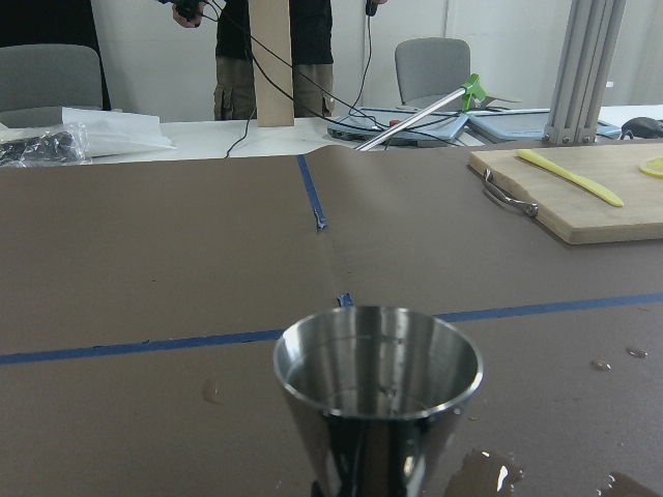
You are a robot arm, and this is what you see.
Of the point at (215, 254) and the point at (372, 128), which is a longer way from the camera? The point at (372, 128).
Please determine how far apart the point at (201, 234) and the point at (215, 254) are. 4.6 cm.
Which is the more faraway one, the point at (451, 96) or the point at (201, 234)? The point at (451, 96).
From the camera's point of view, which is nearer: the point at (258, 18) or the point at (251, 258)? The point at (251, 258).
